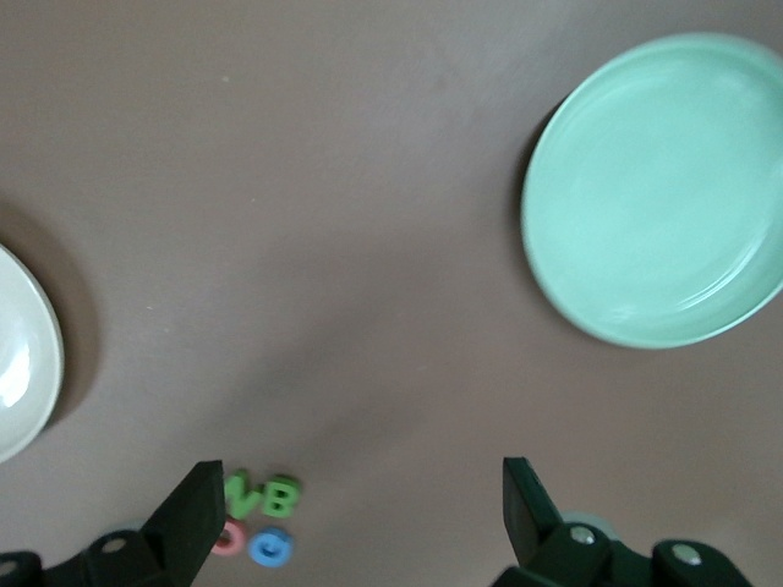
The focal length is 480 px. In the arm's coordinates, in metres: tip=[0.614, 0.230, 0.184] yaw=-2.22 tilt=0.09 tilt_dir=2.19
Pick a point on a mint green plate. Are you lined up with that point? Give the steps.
Mint green plate: pixel (653, 195)
Spot straight below the gripper: (383, 324)
Offset right in the image ≈ 0.191 m
Offset up in the image ≈ 0.091 m
Image right, in the arm's axes = (cos(yaw), sin(yaw)) = (cos(-2.22), sin(-2.22)) = (-0.605, -0.797)
Image up, in the arm's axes = (-sin(yaw), cos(yaw)) = (0.797, -0.605)
Move = offset right × image right + offset up × image up = 0.191 × (-0.605, -0.797) + 0.091 × (0.797, -0.605) = (-0.043, -0.207) m
Target = tip + move = (0.614, 0.230) + (-0.043, -0.207) = (0.571, 0.023) m
Length of the move = √((-0.043)² + (-0.207)²) = 0.211 m
Lined up (within 0.02 m)? 0.211 ≥ 0.02, so no
